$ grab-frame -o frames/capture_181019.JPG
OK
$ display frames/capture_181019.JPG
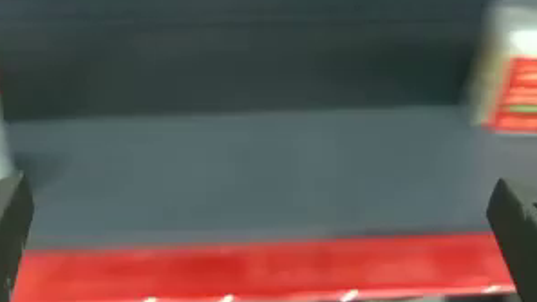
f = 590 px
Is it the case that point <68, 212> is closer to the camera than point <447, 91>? yes
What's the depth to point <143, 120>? 18.1 inches
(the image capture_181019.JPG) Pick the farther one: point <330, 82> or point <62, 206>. point <330, 82>
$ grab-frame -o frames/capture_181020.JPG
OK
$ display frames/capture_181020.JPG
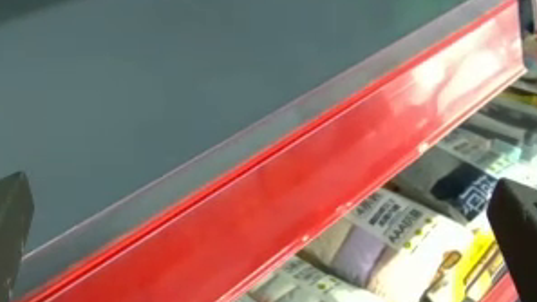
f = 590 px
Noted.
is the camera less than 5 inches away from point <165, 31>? no
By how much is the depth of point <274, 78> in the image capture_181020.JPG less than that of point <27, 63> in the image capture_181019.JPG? 11.3 inches
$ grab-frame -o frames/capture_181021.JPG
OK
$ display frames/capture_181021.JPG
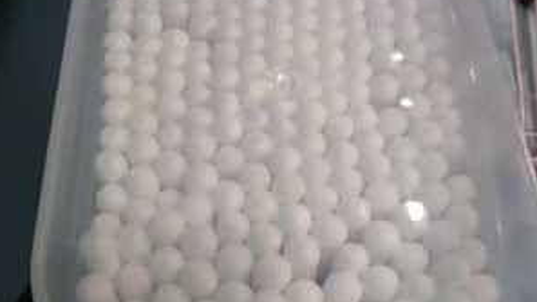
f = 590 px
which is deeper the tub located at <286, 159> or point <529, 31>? point <529, 31>
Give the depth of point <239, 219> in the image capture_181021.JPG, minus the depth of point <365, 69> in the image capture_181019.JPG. -16.8 inches
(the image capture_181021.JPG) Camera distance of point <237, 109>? 4.5 inches
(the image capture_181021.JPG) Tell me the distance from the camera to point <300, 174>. 4.2 inches
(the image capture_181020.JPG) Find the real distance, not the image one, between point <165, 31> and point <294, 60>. 2.5 inches
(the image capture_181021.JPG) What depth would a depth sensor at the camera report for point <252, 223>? 4.0 inches
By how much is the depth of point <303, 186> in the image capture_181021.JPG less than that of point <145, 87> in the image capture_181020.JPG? 5.0 inches
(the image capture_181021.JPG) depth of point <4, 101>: 7.2 inches
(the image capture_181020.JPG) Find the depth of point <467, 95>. 11.4 inches
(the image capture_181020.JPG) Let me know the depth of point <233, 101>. 8.7 inches
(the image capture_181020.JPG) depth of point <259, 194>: 8.0 inches
